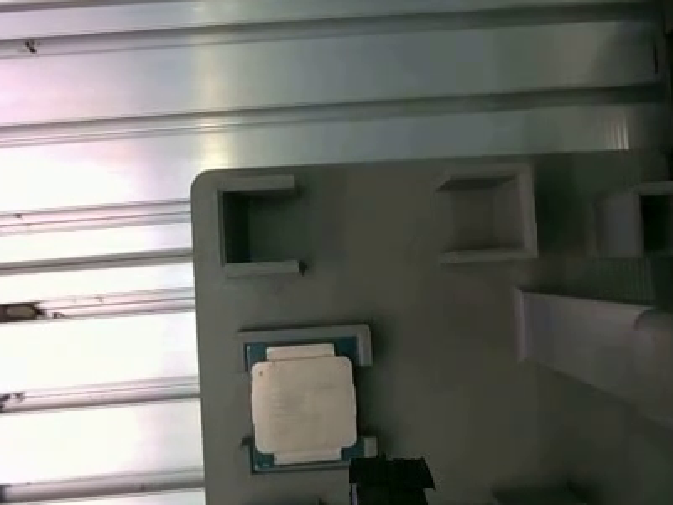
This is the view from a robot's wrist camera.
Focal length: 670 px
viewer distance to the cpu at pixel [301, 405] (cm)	27.9
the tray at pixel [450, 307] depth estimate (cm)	29.5
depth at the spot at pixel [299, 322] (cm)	29.3
